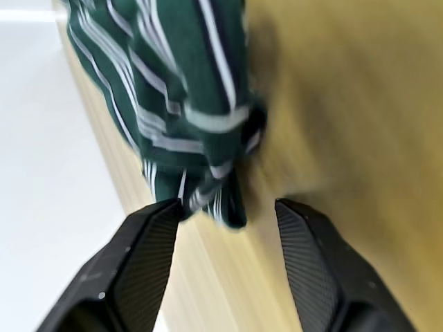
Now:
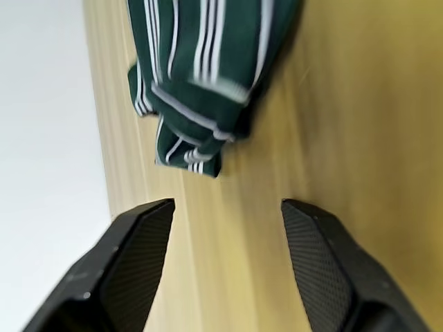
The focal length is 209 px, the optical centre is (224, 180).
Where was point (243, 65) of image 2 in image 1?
moved
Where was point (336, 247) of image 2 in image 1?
on the gripper
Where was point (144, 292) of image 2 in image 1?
on the gripper
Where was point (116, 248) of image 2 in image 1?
on the gripper
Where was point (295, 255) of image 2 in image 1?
on the gripper
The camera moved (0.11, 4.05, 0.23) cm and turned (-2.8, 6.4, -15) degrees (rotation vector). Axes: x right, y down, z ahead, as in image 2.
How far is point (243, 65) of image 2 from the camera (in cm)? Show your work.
Same point in image 1: it moved, so can't triangulate
Depth by eye ≈ 9.1 cm
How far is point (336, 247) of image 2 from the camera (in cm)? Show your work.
Same point in image 1: it moves with the camera, so can't triangulate
Depth by eye ≈ 6.0 cm
